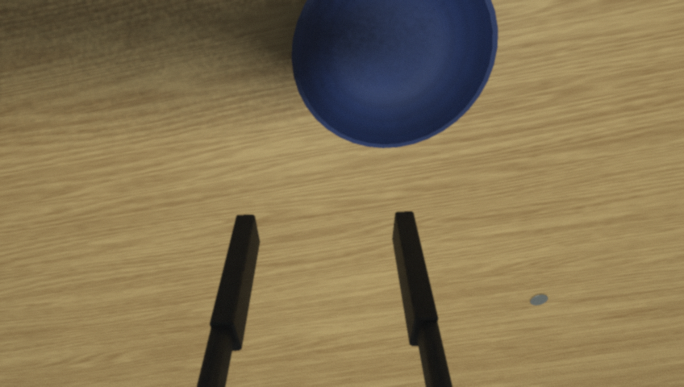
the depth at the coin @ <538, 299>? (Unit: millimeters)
435 millimetres
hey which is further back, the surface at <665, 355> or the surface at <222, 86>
the surface at <665, 355>
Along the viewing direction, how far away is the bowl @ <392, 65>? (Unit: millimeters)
262 millimetres
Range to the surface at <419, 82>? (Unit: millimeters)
270 millimetres
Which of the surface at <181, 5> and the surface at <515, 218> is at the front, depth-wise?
the surface at <181, 5>
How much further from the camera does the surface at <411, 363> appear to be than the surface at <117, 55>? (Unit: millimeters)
259 millimetres
